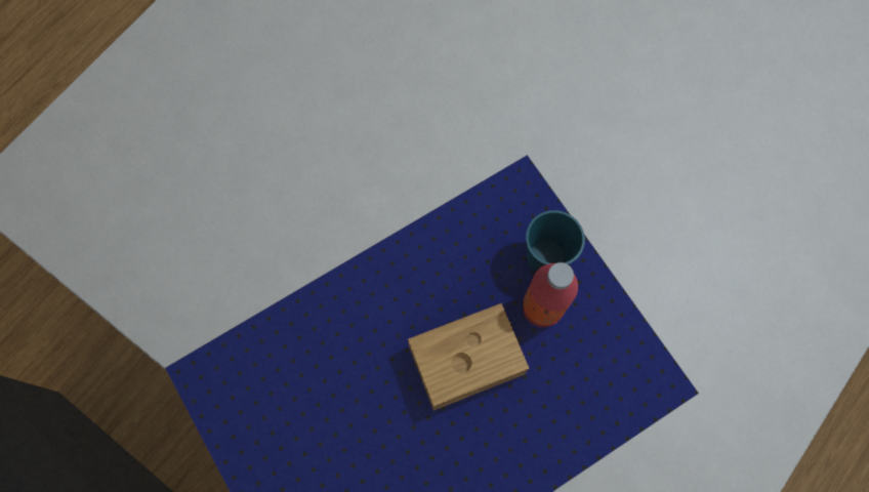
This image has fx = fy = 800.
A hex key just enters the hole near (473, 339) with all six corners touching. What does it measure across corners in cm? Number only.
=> 2.0
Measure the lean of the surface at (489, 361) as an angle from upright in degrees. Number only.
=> 90
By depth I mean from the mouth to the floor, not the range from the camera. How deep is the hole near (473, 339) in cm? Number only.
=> 0.7
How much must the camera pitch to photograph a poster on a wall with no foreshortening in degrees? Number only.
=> 72
